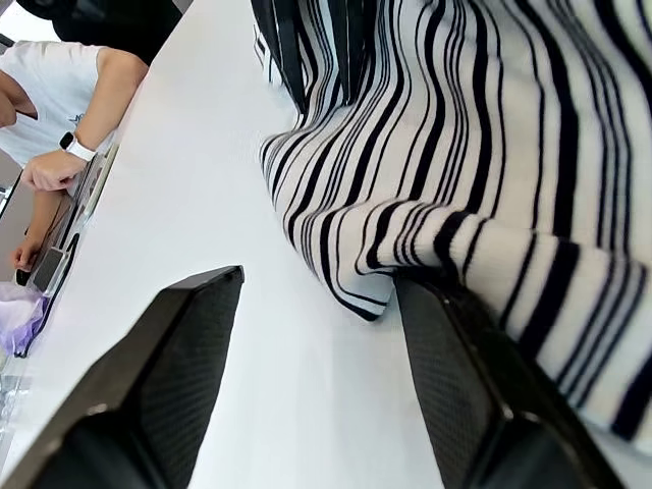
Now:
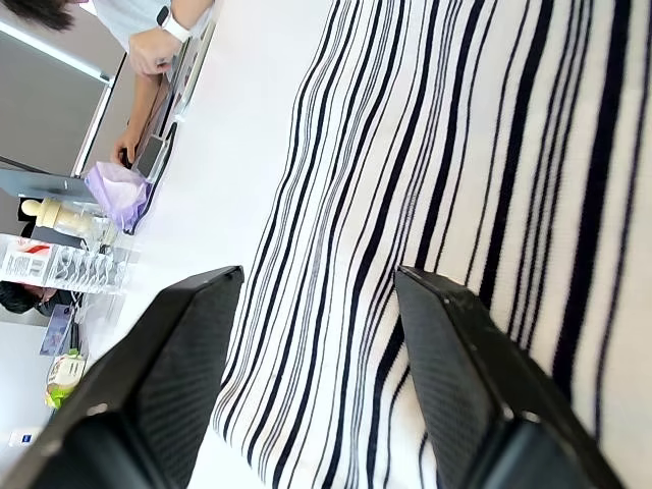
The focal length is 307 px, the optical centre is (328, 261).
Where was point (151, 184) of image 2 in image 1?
[48, 298]
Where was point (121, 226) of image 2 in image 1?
[12, 349]
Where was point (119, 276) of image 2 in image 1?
[7, 409]
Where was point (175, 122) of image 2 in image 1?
[77, 233]
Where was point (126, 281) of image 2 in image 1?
[16, 413]
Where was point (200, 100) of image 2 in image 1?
[103, 213]
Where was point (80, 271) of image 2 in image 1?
out of view
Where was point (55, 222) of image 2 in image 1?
out of view
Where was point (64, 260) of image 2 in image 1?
out of view
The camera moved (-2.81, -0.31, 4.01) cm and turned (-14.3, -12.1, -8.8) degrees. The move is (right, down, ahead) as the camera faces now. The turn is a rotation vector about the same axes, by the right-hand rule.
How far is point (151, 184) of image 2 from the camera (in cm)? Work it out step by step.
Match in image 1: (48, 298)
Lens distortion: small
Without the rotation = (48, 298) rotated by (14.3, 12.1, 8.8) degrees = (149, 188)
Shift in y = 188 - 184 = 4 px, too small to triangulate
Depth ~ 53.5 cm
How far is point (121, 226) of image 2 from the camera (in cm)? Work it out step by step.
Match in image 1: (12, 349)
Lens distortion: small
Without the rotation = (12, 349) rotated by (14.3, 12.1, 8.8) degrees = (125, 227)
Shift in x = 125 - 121 = 4 px, too small to triangulate
Depth ~ 57.2 cm
